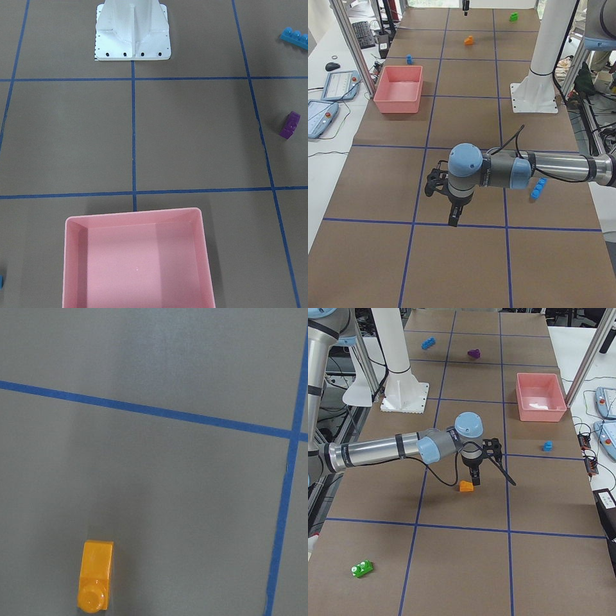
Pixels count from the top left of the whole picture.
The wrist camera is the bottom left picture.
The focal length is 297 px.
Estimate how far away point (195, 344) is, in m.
0.36
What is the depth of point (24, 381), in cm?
37.2
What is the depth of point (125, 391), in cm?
36.1
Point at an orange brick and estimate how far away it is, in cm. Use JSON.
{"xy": [95, 575], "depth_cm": 31.2}
